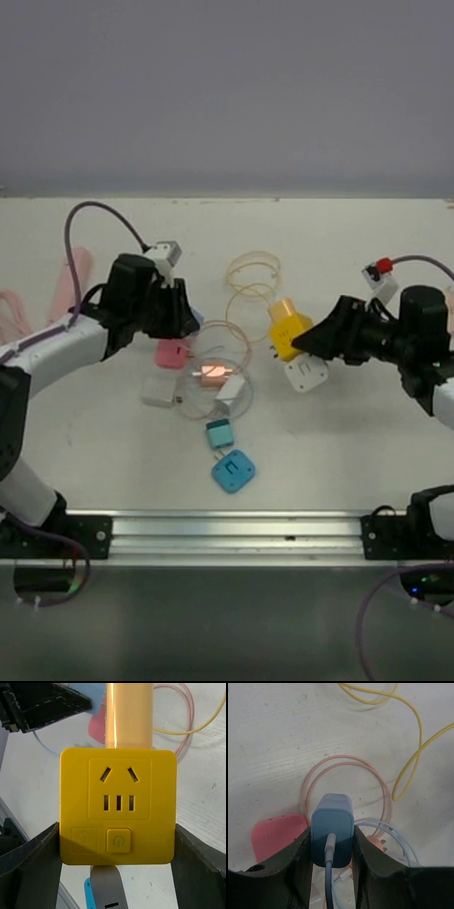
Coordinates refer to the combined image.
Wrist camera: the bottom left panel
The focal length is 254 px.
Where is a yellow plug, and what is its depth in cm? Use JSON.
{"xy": [129, 711], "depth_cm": 13.4}
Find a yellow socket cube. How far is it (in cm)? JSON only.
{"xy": [118, 806], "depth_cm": 12.6}
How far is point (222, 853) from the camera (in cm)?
9.7
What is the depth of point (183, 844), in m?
0.116
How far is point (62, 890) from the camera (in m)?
0.448
